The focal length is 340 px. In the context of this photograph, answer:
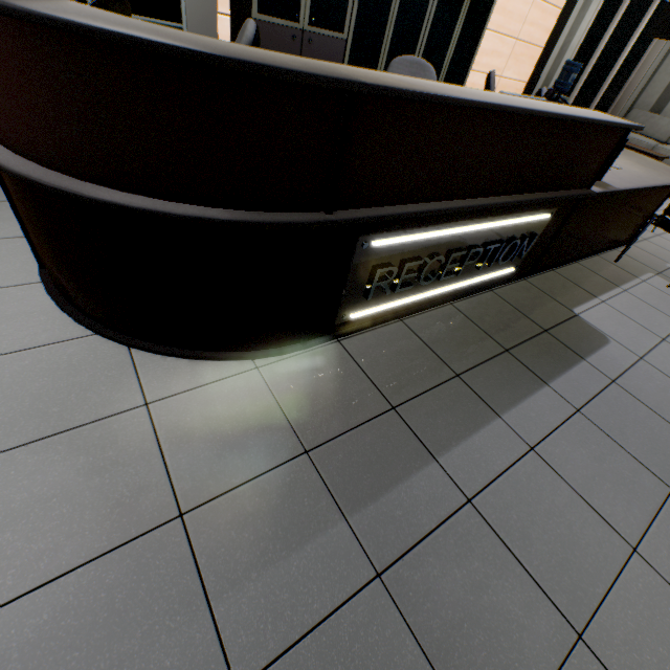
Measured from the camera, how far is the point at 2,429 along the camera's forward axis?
4.07ft

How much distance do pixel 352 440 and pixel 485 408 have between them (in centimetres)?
78

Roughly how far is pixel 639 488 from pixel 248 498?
71.7 inches

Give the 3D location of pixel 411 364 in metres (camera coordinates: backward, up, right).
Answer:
(-1.91, -0.17, 0.44)

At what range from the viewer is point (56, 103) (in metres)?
0.96

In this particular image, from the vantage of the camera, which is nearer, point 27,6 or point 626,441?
point 27,6

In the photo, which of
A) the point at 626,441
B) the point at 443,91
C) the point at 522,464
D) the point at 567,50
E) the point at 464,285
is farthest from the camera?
the point at 567,50

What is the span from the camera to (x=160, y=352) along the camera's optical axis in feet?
5.19

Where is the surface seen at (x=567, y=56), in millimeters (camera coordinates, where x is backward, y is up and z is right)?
(-6387, 5319, 4441)

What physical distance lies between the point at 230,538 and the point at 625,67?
40.0 ft

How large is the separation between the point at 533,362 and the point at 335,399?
1365 mm

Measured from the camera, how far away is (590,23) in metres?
6.11

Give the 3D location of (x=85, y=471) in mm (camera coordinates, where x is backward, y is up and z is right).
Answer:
(-1195, -487, -891)

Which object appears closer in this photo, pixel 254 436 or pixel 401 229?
pixel 254 436

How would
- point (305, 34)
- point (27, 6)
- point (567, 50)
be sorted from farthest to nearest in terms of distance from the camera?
point (567, 50) > point (305, 34) > point (27, 6)

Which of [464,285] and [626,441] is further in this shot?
[464,285]

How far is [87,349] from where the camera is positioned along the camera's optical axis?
1.56m

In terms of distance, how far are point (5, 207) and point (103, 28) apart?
2193 mm

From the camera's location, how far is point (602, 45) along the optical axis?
22.6 ft

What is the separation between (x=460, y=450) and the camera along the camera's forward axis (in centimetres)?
156

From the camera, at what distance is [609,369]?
7.37 ft

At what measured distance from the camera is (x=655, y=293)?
3.28 meters

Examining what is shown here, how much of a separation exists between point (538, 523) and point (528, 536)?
0.09m
